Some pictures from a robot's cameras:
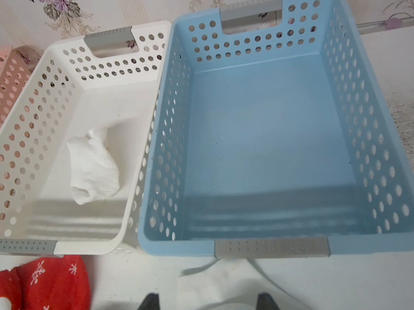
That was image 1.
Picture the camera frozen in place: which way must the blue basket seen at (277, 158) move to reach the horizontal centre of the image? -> left
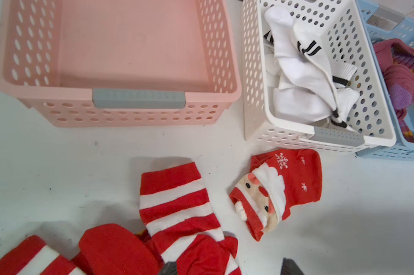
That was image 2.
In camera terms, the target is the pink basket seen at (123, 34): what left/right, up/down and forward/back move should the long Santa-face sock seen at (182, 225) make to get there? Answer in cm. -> 10.3 left, then 23.5 up, then 7.5 forward
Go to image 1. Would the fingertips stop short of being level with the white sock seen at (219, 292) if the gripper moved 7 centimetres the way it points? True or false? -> true
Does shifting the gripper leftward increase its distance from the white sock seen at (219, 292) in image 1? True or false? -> true
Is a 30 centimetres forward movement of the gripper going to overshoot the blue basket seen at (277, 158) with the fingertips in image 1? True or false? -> true
